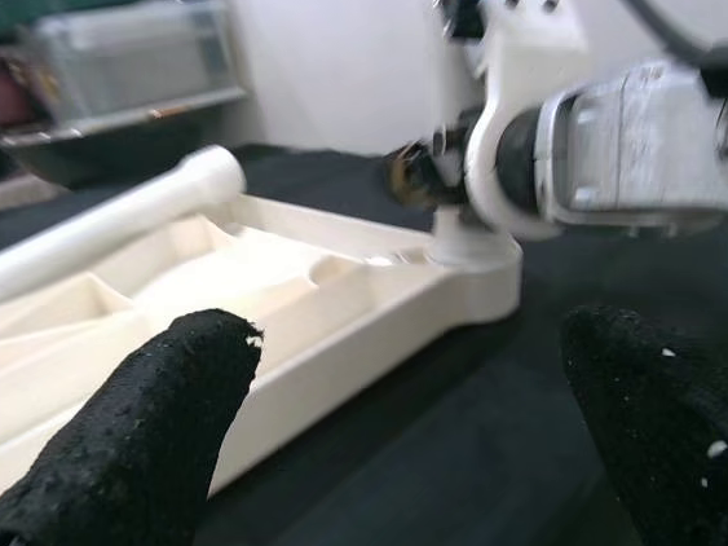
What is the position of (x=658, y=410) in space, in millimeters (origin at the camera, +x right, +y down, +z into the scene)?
(40, 19, 71)

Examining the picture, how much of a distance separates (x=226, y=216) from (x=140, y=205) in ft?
0.243

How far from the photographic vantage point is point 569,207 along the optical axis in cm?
20.9

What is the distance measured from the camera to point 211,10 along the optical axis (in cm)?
80.4

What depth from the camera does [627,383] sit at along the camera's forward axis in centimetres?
7.8

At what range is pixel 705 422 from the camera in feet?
0.206

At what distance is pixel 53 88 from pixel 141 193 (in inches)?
20.09

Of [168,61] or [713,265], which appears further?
[168,61]

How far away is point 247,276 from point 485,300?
6.99 inches

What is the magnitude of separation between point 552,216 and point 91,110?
29.30 inches

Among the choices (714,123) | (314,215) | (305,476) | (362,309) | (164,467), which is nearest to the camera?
(164,467)

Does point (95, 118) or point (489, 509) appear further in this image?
point (95, 118)

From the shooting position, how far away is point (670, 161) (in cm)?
17.7

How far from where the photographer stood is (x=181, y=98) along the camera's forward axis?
821 millimetres

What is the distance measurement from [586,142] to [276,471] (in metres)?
0.177

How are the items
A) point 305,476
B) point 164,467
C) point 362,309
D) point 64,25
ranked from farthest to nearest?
point 64,25
point 362,309
point 305,476
point 164,467

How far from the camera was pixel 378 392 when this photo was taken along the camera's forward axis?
252mm

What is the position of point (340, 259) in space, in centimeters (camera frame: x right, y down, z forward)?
(-1.5, -0.8, 31.1)

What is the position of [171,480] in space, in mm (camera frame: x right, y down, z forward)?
(-25, 27, 68)

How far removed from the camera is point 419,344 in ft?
0.917

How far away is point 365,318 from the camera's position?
0.247 meters

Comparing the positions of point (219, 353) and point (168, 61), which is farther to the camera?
point (168, 61)
